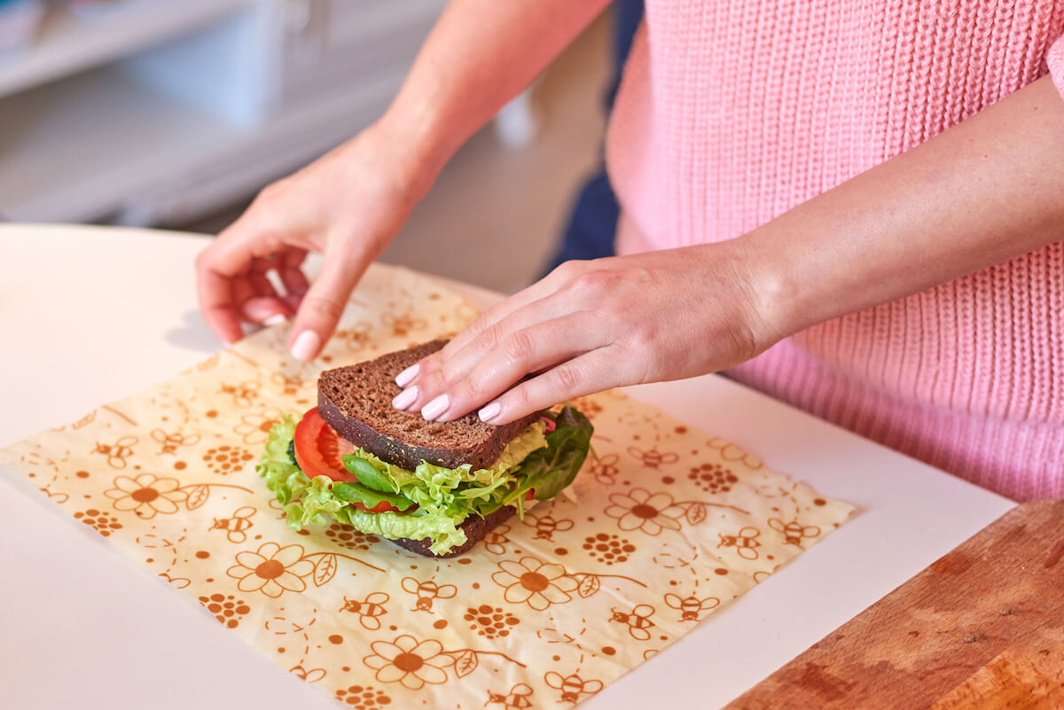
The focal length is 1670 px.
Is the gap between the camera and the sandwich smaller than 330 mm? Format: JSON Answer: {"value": false}
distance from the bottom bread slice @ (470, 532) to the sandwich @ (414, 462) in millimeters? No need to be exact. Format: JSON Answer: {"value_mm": 39}
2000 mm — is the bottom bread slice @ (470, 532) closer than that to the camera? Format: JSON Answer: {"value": true}
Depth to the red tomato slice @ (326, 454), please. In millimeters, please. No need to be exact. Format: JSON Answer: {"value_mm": 748}
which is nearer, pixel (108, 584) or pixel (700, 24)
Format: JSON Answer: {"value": "pixel (108, 584)"}
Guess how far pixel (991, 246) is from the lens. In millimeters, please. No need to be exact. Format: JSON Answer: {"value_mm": 708}
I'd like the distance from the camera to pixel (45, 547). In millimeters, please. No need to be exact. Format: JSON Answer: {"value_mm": 713}
